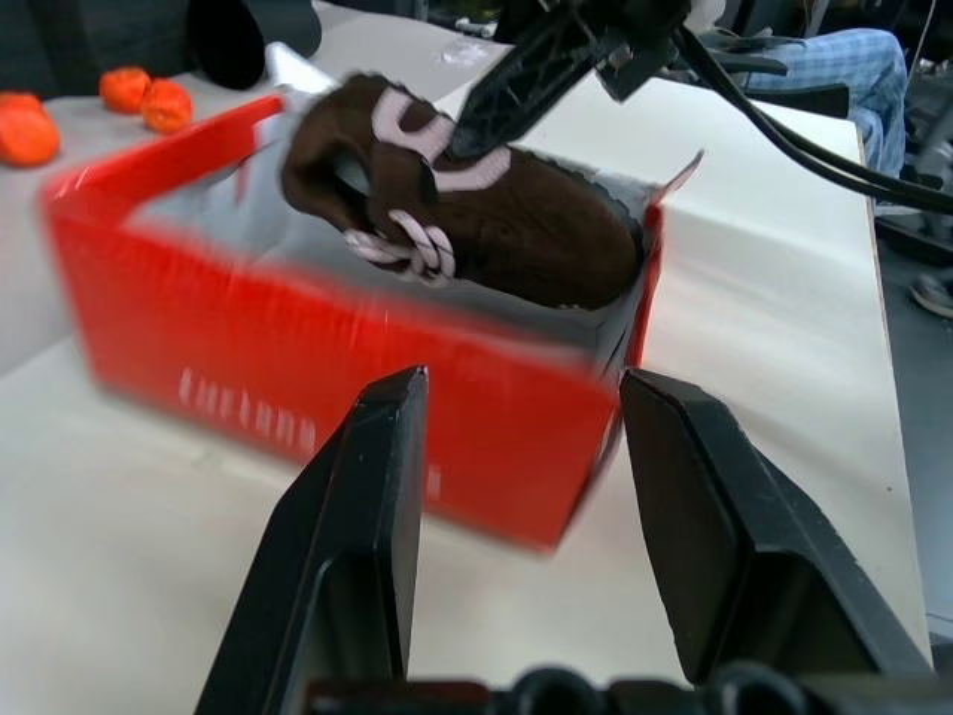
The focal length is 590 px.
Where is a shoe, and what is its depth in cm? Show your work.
Pixel: (501, 222)
Edges: (298, 129), (619, 295)
Apparent size = sqrt((619 - 298)^2 + (295 - 129)^2) = 361 px
Physical size ≈ 12.8 cm
Depth = focal length * physical size / apparent size = 590 * 12.8 / 361 = 20.9 cm
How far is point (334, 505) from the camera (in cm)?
6.4
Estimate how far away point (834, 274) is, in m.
0.376
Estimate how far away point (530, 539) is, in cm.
18.5
